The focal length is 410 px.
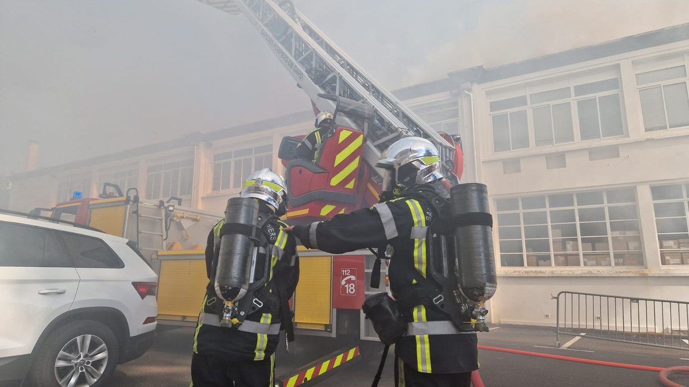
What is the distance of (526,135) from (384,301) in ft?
30.4

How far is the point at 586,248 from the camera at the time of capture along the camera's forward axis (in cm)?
904

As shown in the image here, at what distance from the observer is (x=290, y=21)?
5488 millimetres

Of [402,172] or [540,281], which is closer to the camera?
[402,172]

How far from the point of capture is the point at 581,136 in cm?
930

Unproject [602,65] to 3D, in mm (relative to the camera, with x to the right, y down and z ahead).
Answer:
(5649, -2802, 8938)

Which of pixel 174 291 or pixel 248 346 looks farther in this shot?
pixel 174 291

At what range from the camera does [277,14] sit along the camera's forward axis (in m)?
5.60

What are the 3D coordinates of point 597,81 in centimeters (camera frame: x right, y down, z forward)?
(568, -251, 917)

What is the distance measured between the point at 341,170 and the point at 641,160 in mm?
7557

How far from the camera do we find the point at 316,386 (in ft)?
12.7

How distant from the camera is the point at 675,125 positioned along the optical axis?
27.7ft

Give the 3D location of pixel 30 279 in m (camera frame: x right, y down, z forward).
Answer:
(-2.28, 0.62, 2.96)

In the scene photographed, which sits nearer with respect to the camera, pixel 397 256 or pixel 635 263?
pixel 397 256

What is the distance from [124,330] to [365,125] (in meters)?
3.16

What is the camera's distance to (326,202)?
4.22 meters

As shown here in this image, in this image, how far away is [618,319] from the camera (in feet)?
27.1

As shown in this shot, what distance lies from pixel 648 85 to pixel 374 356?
846 cm

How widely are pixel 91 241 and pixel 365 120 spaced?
118 inches

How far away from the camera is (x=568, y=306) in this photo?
28.6ft

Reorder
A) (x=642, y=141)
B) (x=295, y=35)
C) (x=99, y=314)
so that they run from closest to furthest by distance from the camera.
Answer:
(x=99, y=314) < (x=295, y=35) < (x=642, y=141)

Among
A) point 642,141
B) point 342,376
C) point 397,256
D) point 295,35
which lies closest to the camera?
point 397,256

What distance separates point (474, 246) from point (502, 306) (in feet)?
28.3
